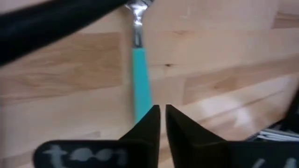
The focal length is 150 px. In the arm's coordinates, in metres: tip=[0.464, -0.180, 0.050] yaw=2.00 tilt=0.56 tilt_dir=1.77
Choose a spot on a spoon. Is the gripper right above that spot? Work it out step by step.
Spoon: at (139, 80)
Going straight down, the gripper lands at: (136, 87)
Error right in the image ≈ 0.003 m
Error up in the image ≈ 0.007 m
Image right, in the arm's axes = (cos(yaw), sin(yaw)) = (cos(2.00), sin(2.00)) = (-0.416, 0.909)
Image up, in the arm's axes = (-sin(yaw), cos(yaw)) = (-0.909, -0.416)
Move = error right × image right + error up × image up = 0.003 × (-0.416, 0.909) + 0.007 × (-0.909, -0.416) = (-0.008, 0.000) m
Target = tip + move = (0.464, -0.180) + (-0.008, 0.000) = (0.456, -0.180) m
Length of the move = √((-0.008)² + 0.000²) = 0.008 m
Lined up (within 0.02 m)? 0.008 < 0.02, so yes
